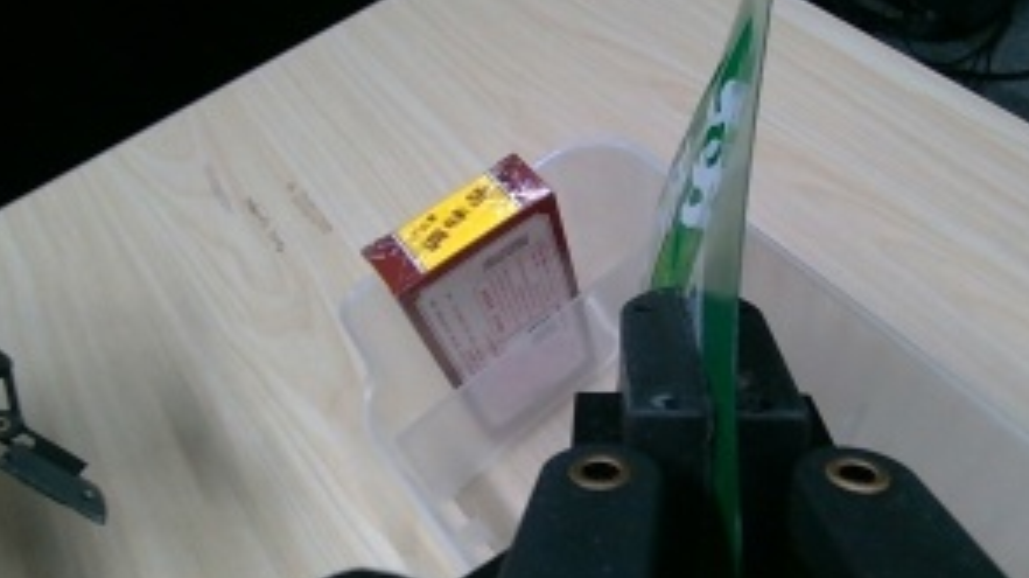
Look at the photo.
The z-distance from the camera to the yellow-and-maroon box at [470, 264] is 0.239 metres.
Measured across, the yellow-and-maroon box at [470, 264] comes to 0.057 metres.
